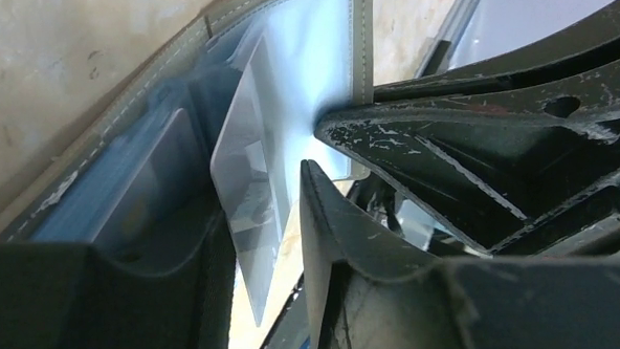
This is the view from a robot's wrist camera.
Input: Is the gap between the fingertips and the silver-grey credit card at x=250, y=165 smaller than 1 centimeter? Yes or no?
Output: no
